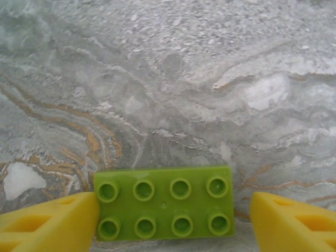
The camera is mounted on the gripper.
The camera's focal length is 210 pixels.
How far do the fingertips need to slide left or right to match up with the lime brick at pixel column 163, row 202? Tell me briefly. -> Maybe 4 millimetres to the left.
